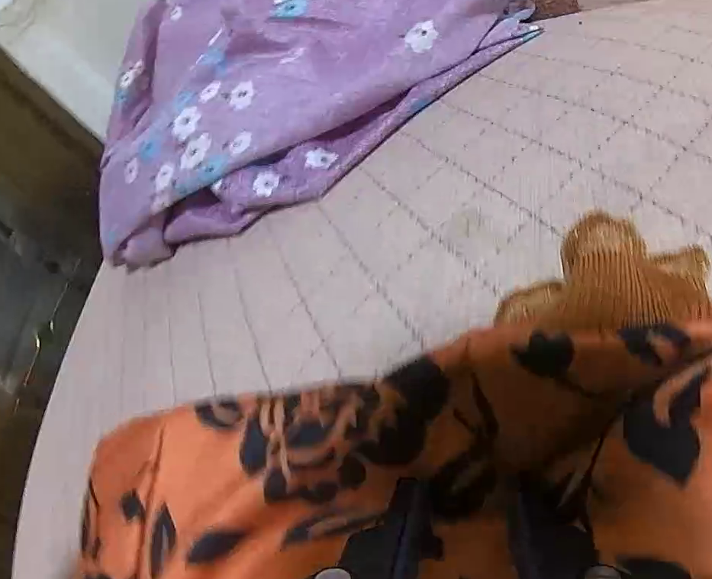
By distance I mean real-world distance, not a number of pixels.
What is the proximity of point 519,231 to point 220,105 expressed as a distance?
9.37 inches

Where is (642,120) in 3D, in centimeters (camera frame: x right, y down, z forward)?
(12.6, -8.5, 17.9)

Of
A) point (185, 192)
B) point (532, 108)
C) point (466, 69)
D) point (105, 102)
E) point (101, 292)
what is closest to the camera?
point (532, 108)

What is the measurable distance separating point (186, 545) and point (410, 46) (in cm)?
29.7

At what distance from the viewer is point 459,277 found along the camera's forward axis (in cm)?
18.5

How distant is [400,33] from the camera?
0.29 m

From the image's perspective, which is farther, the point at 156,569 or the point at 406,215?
the point at 406,215

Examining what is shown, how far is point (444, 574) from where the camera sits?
97mm

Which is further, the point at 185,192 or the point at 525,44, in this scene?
the point at 185,192

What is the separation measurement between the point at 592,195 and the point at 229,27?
358 mm

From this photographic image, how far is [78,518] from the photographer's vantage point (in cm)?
29.0

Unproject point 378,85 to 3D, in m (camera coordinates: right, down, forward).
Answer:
(0.008, -0.132, 0.284)

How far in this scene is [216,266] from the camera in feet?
1.09

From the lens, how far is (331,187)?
0.29 m

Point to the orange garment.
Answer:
[381, 432]

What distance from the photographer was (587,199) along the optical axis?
170 mm

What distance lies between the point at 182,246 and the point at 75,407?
0.20 metres

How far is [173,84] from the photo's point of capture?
1.528 ft
